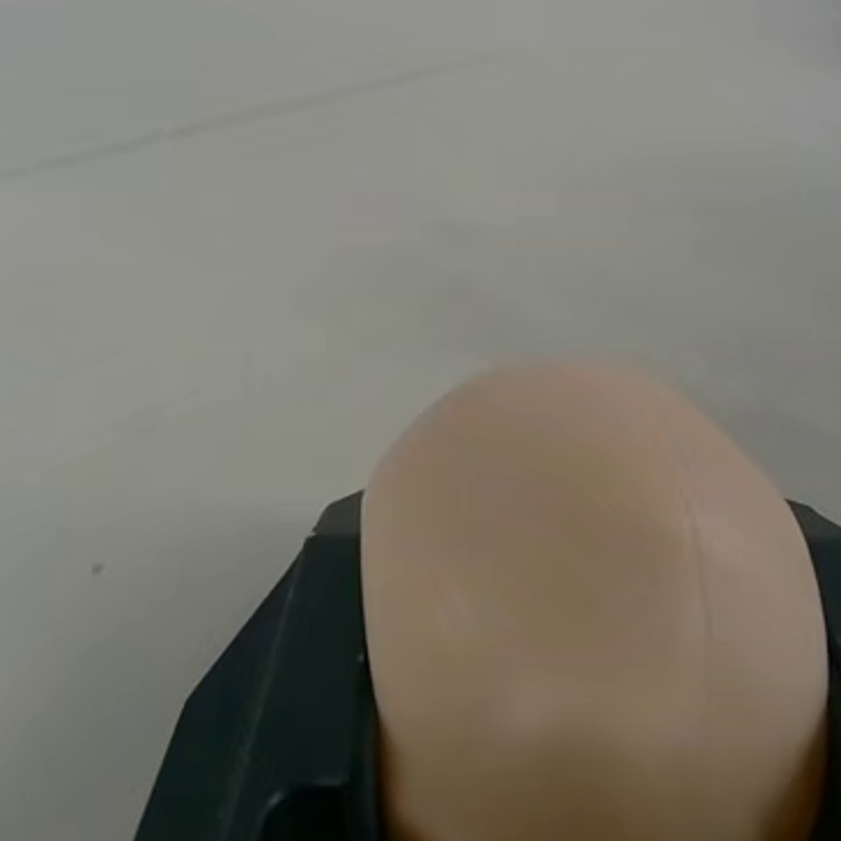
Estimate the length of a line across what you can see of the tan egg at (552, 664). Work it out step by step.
Physical size ≈ 3.2 cm
Edge pixels: (374, 684), (822, 636)
Size in pixels = √((822 - 374)² + (684 - 636)²) = 451 px
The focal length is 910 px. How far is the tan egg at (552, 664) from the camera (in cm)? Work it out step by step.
Distance = focal length × physical size / size in pixels = 910 × 3.2 / 451 = 6.5 cm
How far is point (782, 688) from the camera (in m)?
0.06
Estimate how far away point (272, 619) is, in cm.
6.9
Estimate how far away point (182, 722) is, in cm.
6.0
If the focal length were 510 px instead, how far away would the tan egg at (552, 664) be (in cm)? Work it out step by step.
Distance = focal length × physical size / size in pixels = 510 × 3.2 / 451 = 3.6 cm
